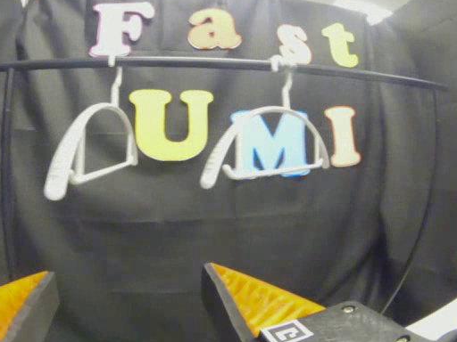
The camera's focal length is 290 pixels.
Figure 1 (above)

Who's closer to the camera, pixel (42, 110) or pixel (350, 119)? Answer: Looks like pixel (42, 110).
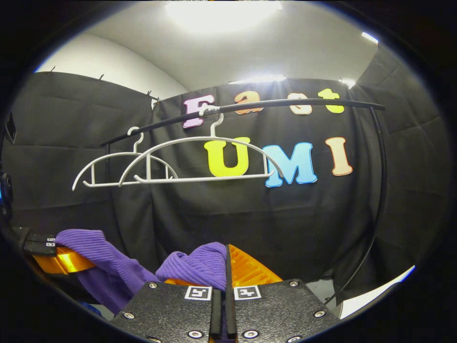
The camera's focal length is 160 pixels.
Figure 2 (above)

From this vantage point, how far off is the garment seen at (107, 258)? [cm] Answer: About 9.6 cm from the camera.
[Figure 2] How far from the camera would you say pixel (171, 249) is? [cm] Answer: Its depth is about 102.9 cm.
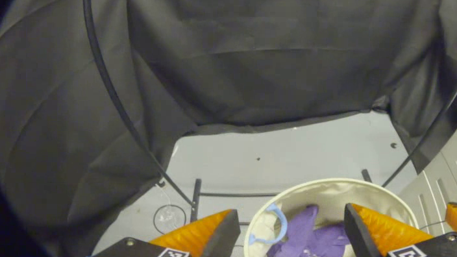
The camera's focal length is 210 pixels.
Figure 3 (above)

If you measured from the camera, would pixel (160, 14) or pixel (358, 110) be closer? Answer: Going with pixel (160, 14).
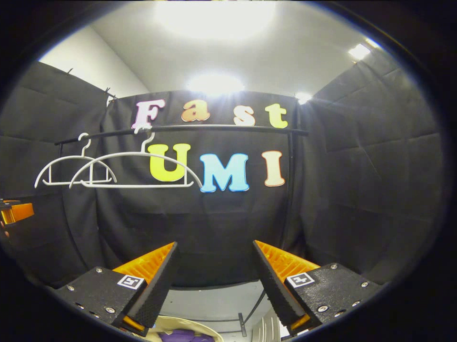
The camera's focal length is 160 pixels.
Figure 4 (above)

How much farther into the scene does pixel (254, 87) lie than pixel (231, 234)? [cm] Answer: Depth difference is 171.4 cm.
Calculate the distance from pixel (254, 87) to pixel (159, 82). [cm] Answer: My estimate is 195.5 cm.
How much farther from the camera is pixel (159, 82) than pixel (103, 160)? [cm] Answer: Just about 140.2 cm.
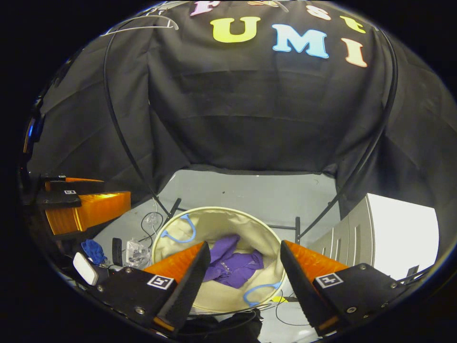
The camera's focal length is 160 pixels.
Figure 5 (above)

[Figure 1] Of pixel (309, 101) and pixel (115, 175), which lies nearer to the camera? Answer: That's pixel (115, 175).
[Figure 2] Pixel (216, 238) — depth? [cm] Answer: Its depth is about 97.7 cm.
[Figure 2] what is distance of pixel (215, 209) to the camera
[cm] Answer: 101.3 cm.
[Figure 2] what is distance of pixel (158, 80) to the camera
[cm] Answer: It's about 177.0 cm away.
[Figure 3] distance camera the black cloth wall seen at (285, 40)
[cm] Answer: Maybe 84.5 cm.
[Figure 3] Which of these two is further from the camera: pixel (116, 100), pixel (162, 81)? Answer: Pixel (162, 81) sits farther back.
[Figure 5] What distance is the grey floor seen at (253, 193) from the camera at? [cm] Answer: Roughly 103.7 cm from the viewpoint.
